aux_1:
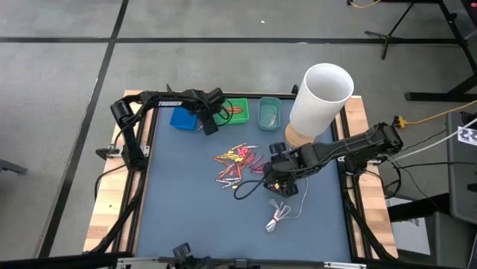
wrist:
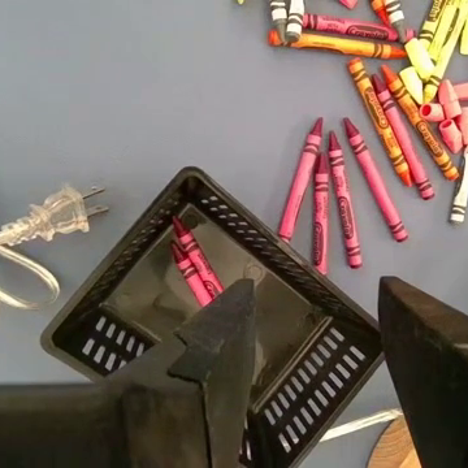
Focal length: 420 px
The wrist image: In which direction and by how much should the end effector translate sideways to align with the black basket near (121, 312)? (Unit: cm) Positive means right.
-10.3
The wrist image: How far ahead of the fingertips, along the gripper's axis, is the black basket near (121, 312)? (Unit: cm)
12.6
